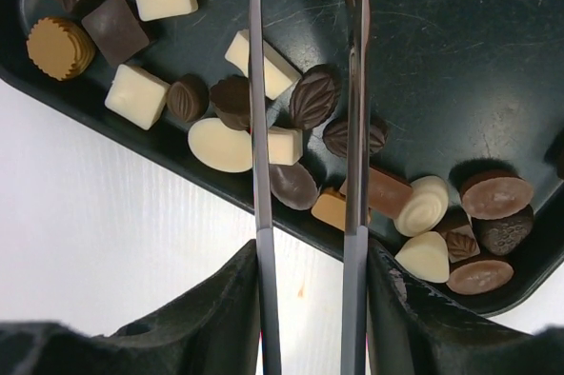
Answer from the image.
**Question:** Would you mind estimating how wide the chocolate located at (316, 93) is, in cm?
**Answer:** ~2.2 cm

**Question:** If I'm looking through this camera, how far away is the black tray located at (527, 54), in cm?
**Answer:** ~20.3 cm

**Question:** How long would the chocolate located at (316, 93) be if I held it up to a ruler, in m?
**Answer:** ~0.036 m

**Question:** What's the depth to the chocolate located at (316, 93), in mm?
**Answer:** ~210 mm

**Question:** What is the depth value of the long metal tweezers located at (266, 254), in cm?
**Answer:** ~13.1 cm

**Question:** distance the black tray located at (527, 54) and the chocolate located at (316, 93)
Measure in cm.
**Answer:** ~10.6 cm

